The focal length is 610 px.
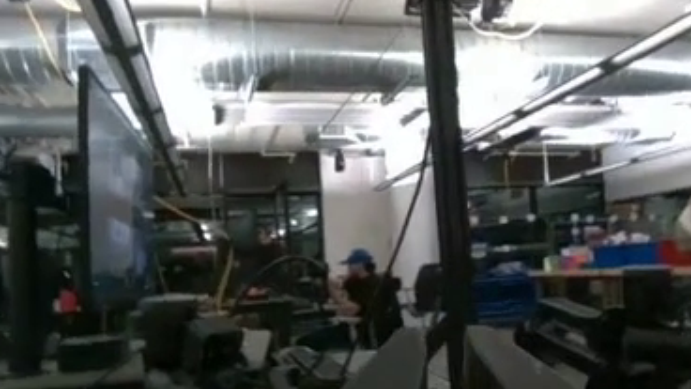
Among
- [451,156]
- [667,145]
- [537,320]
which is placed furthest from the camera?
[667,145]

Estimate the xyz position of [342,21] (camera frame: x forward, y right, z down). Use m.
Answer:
(4.399, -0.010, -1.211)

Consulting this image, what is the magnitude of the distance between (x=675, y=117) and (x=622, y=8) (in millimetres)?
1298

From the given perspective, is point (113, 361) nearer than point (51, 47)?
Yes

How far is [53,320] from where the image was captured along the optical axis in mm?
1221

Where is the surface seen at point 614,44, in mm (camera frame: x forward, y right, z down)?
(4549, 2040, -1132)

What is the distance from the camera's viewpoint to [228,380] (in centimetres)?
60.1

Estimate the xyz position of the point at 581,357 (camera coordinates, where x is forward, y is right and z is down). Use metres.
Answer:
(0.890, 0.360, 0.249)

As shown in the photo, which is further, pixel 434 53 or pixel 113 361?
pixel 113 361

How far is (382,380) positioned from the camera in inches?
3.14

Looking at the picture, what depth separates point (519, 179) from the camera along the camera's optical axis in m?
5.014

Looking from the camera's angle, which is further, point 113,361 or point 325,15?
point 325,15

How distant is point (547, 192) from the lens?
16.402 ft

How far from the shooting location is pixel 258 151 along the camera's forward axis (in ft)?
17.069

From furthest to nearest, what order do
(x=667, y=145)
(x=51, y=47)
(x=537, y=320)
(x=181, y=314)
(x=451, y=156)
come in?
(x=667, y=145), (x=51, y=47), (x=537, y=320), (x=451, y=156), (x=181, y=314)

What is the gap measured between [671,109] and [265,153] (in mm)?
3403

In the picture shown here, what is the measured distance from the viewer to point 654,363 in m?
0.753

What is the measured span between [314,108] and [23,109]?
2184mm

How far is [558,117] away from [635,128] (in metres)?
0.675

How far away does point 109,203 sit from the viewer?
1.254 meters

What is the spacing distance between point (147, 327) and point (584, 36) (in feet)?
15.072

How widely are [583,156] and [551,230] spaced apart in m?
0.689

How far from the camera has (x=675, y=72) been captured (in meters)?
4.556
